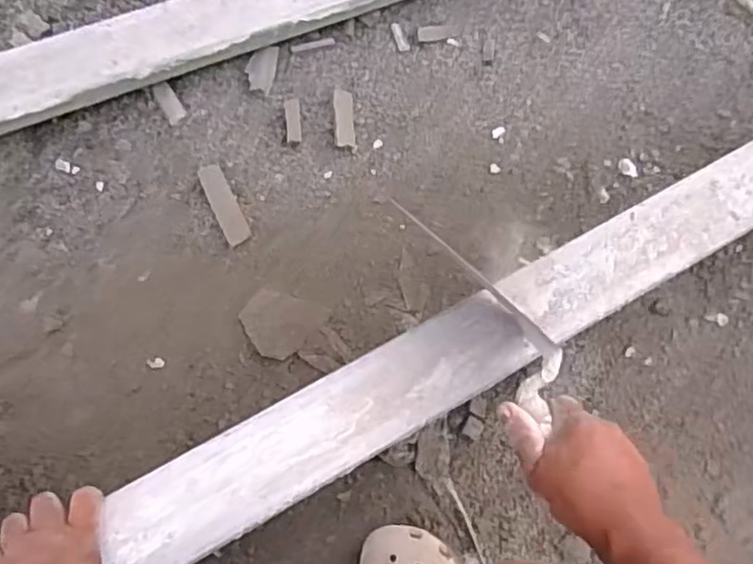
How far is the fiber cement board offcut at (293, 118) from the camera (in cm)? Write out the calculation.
Endpoints: (291, 98), (294, 144)
Actual size ≈ 6.0 cm
Apparent size = √((294 − 291)² + (144 − 98)²) = 46 px
Focal length ≈ 680 px
Depth = focal length × actual size / apparent size = 680 × 6.0 / 46 = 88.7 cm
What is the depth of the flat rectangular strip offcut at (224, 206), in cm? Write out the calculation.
Endpoints: (206, 165), (242, 244)
Actual size ≈ 10.6 cm
Apparent size = √((242 − 206)² + (244 − 165)²) = 87 px
Depth = focal length × actual size / apparent size = 680 × 10.6 / 87 = 82.9 cm
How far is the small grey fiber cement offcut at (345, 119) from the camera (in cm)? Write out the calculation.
Endpoints: (341, 89), (346, 148)
Actual size ≈ 7.8 cm
Apparent size = √((346 − 341)² + (148 − 89)²) = 59 px
Depth = focal length × actual size / apparent size = 680 × 7.8 / 59 = 89.9 cm
